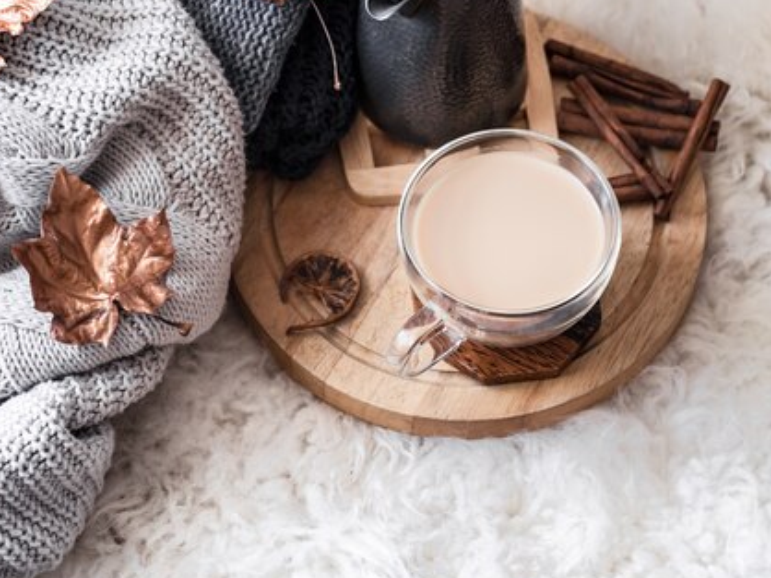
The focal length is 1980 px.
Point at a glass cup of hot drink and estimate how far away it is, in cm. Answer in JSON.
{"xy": [502, 244], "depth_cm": 88.9}
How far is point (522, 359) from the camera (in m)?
0.894
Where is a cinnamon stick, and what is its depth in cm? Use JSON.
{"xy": [635, 132], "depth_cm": 95.6}
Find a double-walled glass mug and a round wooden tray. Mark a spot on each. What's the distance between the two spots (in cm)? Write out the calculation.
Double-walled glass mug: at (474, 318), depth ≈ 86.6 cm
Round wooden tray: at (390, 301), depth ≈ 92.1 cm
Gap in the image plane ≈ 3.8 cm
Depth gap = 92.1 - 86.6 = 5.5 cm
Straight-line distance = √(gap in the image plane² + depth gap²) = √(3.8² + 5.5²) = 6.7 cm
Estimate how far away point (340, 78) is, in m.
0.941
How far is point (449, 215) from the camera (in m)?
0.900
